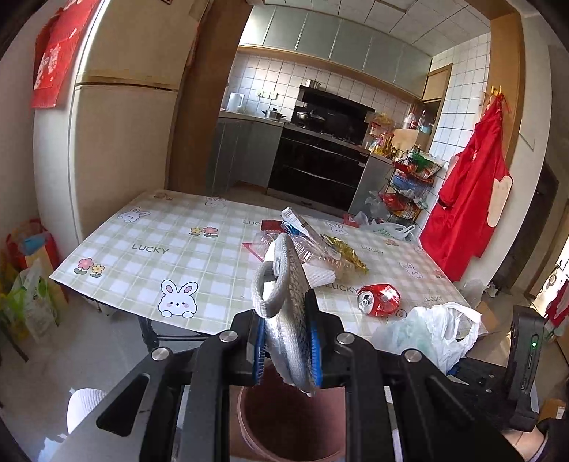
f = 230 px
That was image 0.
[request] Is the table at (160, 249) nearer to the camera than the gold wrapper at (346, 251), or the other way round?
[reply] table
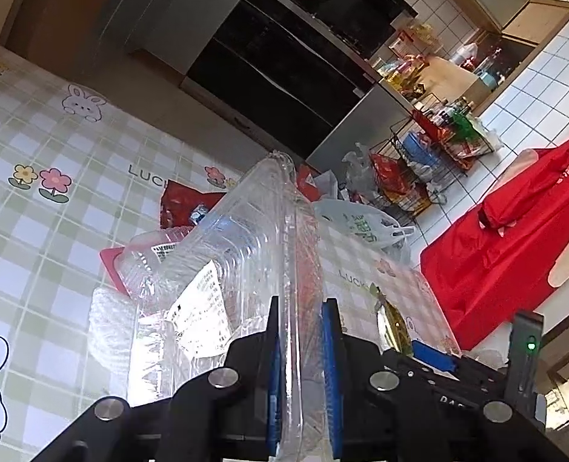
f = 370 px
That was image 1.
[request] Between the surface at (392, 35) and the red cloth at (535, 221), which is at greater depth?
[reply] surface at (392, 35)
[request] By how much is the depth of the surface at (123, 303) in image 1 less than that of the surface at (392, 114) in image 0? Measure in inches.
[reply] 81.1
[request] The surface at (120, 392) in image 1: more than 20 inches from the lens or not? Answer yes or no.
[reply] no
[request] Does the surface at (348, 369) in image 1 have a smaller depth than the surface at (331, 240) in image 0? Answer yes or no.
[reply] yes
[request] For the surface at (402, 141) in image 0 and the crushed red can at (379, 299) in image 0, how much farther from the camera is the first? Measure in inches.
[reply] 62.4
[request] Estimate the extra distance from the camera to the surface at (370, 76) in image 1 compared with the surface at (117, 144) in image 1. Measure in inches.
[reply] 59.0
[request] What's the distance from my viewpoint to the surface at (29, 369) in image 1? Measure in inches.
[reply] 9.2
